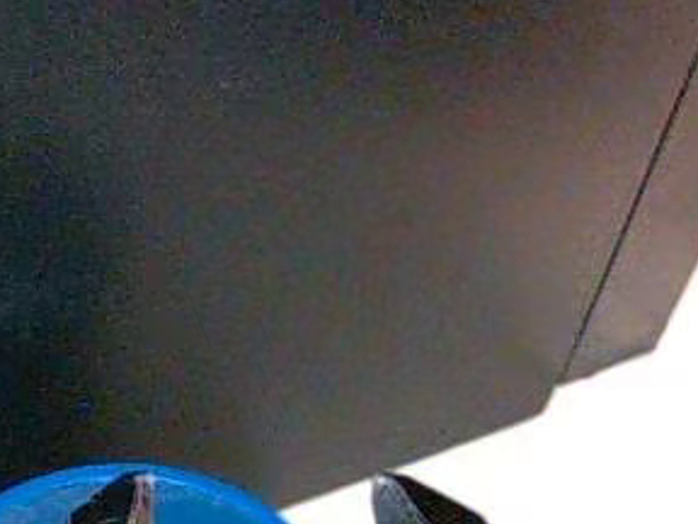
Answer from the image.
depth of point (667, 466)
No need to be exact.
roughly 1.08 metres

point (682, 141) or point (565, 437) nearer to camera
point (682, 141)

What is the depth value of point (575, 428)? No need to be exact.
roughly 1.10 metres

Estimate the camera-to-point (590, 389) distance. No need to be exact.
roughly 1.14 metres

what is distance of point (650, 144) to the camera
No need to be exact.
roughly 0.88 metres

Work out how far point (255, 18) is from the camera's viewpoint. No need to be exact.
roughly 0.56 metres

